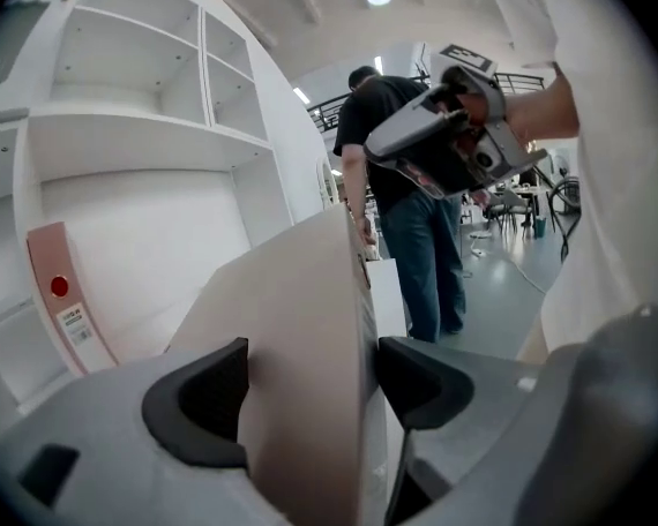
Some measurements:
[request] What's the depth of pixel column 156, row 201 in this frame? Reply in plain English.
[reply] The depth is 36.9cm.
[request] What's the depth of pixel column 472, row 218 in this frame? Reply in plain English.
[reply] The depth is 375.1cm.
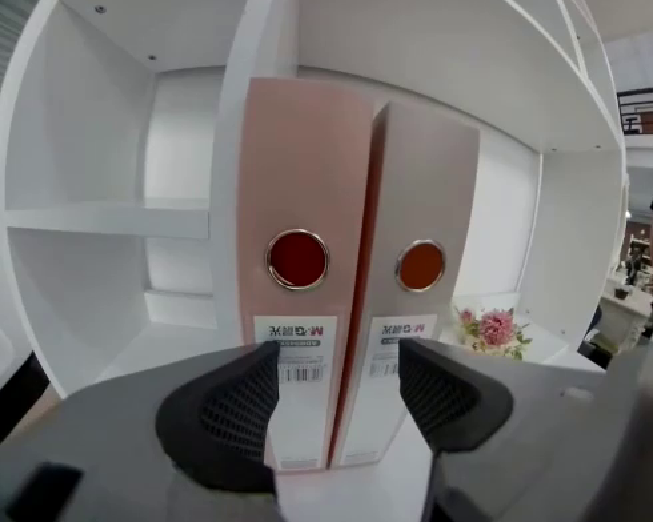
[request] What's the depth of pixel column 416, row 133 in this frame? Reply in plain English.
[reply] The depth is 7.9cm.
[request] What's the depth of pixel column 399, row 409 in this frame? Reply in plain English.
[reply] The depth is 13.8cm.
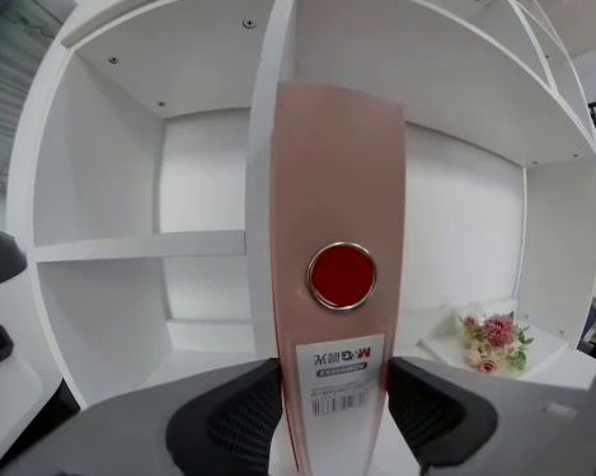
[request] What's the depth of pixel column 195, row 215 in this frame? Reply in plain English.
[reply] The depth is 36.3cm.
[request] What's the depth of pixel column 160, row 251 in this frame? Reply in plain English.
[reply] The depth is 11.2cm.
